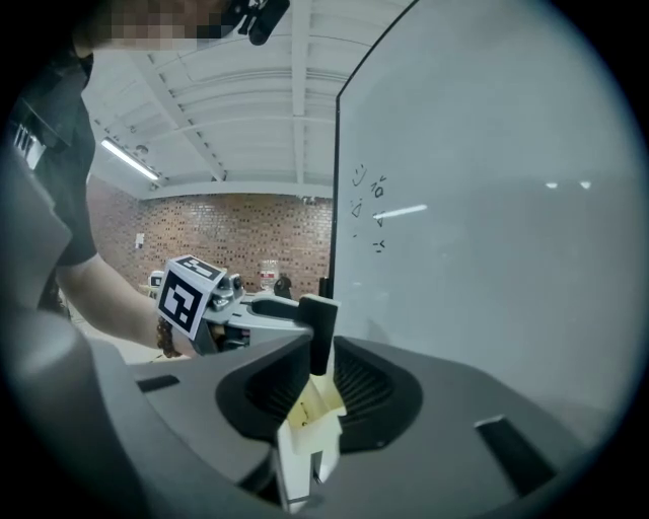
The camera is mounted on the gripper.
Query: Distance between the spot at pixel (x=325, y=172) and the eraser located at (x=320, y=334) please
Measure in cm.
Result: Approximately 284.4 cm.
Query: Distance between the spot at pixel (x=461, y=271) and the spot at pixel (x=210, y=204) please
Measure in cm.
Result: Approximately 323.2 cm.
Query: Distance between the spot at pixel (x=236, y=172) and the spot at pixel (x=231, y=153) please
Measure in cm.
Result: Approximately 52.4 cm.
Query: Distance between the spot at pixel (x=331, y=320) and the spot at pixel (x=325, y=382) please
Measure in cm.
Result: Approximately 15.0 cm.
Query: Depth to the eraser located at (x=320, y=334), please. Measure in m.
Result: Roughly 0.174 m.
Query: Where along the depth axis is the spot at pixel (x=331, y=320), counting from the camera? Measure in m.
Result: The depth is 0.179 m.
